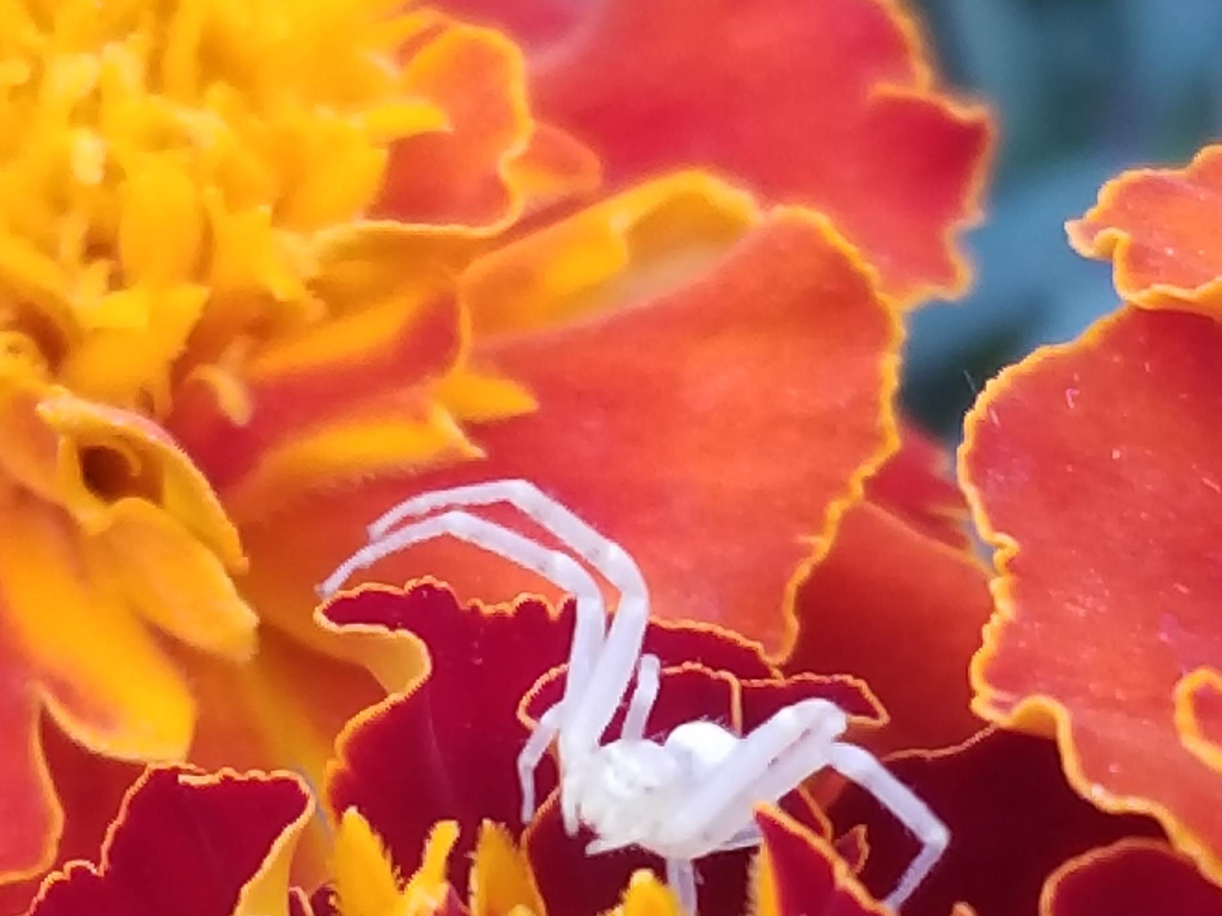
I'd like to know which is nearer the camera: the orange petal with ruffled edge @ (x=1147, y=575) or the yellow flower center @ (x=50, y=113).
orange petal with ruffled edge
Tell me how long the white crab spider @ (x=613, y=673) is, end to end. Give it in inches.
0.7
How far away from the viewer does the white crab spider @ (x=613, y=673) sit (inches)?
5.3
